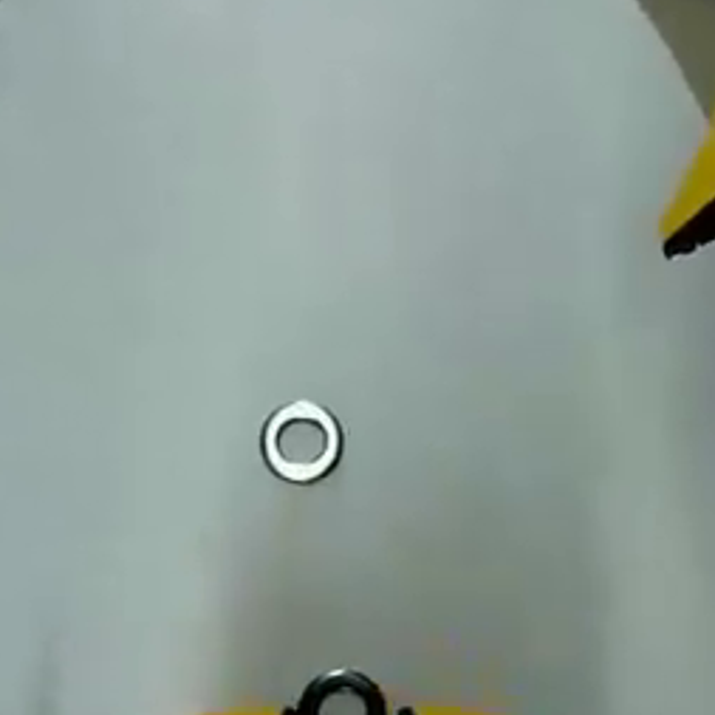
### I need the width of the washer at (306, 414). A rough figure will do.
The washer at (306, 414) is approximately 2 centimeters in width.

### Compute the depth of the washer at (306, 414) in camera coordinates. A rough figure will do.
The camera is separated from the washer at (306, 414) by 15 centimeters.

